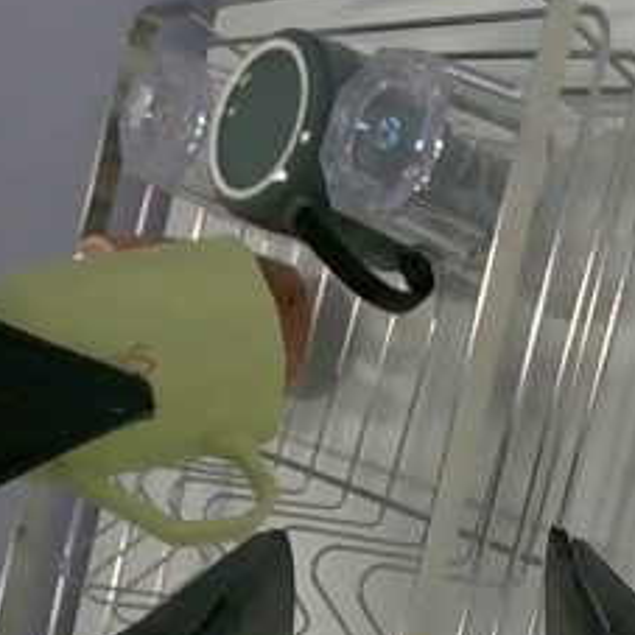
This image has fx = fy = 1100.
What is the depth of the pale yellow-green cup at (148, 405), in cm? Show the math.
Real size ≈ 10.6 cm
Edges: (112, 254), (182, 545)
Size in pixels = √((182 - 112)² + (545 - 254)²) = 299 px
Depth = focal length × real size / size in pixels = 1100 × 10.6 / 299 = 39.0 cm
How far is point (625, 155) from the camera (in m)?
0.458
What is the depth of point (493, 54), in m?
0.504
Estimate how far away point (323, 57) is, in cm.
44.3
